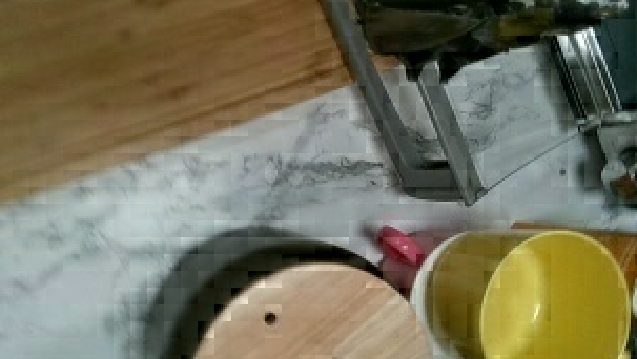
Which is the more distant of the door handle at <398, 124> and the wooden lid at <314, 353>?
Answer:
the door handle
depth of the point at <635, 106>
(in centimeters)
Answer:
53.5 centimeters
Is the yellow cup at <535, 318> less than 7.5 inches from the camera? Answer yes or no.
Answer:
no
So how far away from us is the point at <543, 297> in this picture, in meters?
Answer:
0.467 meters
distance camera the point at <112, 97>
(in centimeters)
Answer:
46.0 centimeters
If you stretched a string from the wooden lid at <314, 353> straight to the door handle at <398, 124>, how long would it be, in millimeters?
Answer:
213 millimeters
